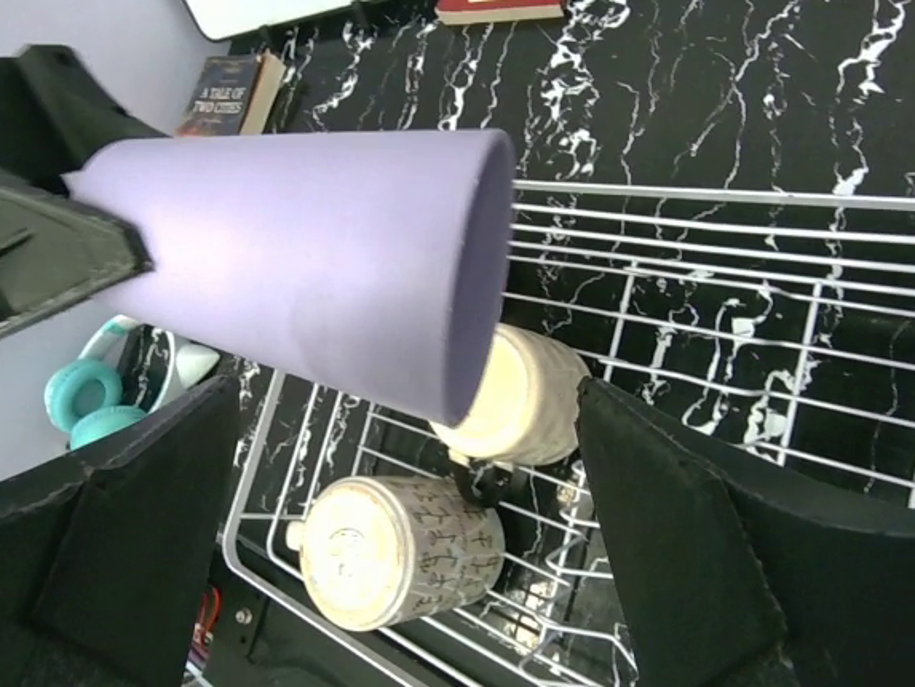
the cream mug at (395, 550) measured length = 137mm
closer to viewer the cream mug at (395, 550) vs the lavender tumbler at (337, 259) = the lavender tumbler
the cream mug at (395, 550) width (real) = 82mm
